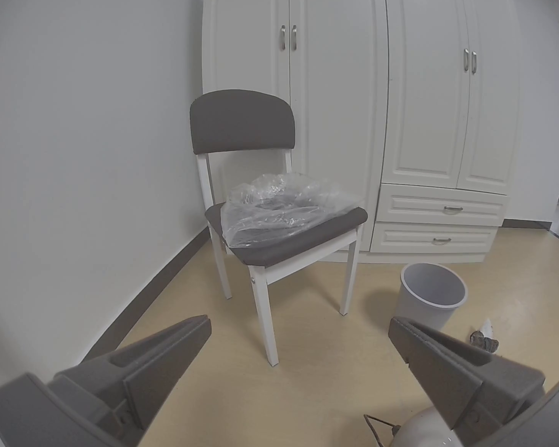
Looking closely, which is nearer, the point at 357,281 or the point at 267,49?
the point at 267,49

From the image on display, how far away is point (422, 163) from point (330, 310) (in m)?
0.749

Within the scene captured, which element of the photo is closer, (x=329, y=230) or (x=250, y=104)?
(x=329, y=230)

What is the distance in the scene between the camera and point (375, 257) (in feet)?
3.179

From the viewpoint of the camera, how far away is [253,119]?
24.84 inches

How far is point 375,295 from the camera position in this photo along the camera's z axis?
782 mm

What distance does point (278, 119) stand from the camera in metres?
0.679

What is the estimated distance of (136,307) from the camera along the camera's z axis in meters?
0.707

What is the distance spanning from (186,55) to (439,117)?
4.411 feet

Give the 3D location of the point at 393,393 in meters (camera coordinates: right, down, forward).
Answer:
(0.319, 0.502, 0.406)

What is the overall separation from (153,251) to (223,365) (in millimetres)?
597

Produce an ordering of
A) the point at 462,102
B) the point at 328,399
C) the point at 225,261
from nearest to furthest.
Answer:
1. the point at 328,399
2. the point at 462,102
3. the point at 225,261

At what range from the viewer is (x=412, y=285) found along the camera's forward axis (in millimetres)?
622

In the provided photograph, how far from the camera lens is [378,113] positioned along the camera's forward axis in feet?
2.217

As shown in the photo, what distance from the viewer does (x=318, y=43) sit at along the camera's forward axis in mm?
601

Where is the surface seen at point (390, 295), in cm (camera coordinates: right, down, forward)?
(49.1, 32.5, 77.1)

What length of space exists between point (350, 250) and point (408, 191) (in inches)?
18.03

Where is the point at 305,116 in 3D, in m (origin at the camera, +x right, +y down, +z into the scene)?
(0.101, -0.440, 0.744)

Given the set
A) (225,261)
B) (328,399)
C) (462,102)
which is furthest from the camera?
(225,261)

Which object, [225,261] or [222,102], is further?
[225,261]

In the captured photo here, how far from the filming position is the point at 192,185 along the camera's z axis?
113.9 centimetres

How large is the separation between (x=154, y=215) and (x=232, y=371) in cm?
73.4

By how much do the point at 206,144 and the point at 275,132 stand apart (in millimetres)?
255
